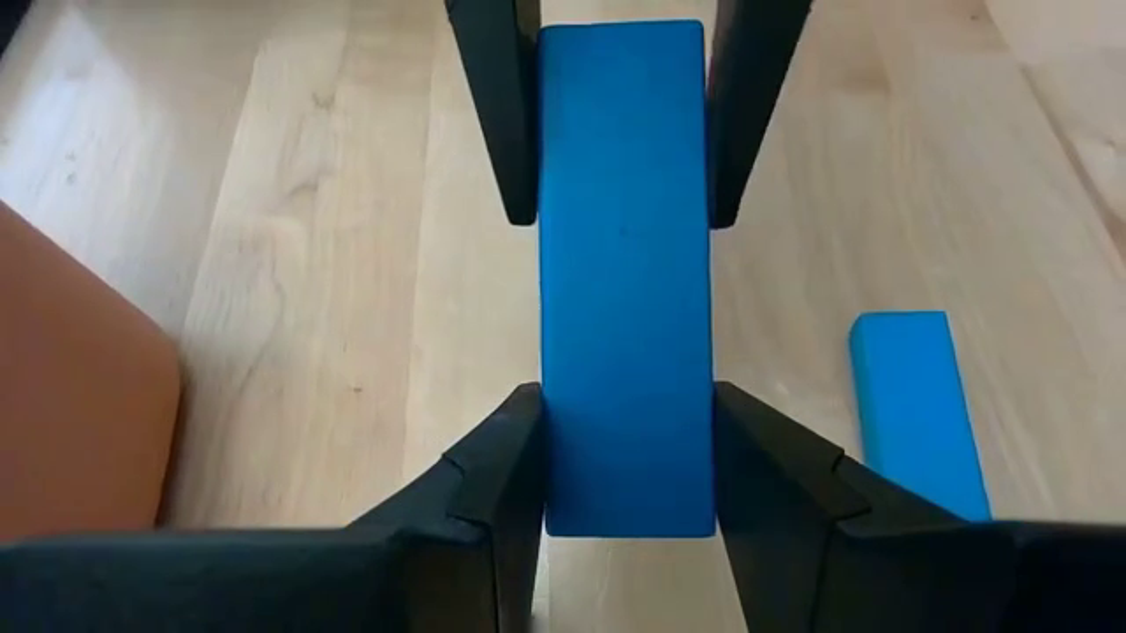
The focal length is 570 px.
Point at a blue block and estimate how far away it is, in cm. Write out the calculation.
Position in the image: (623, 173)
Edges: (540, 281), (707, 278)
Size in pixels = sqrt((707 - 540)**2 + (281 - 278)**2) = 167 px
Actual size ~ 2.8 cm
Depth = focal length * actual size / size in pixels = 570 * 2.8 / 167 = 9.6 cm
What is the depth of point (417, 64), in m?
0.26
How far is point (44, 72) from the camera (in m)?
0.30
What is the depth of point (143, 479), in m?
0.18
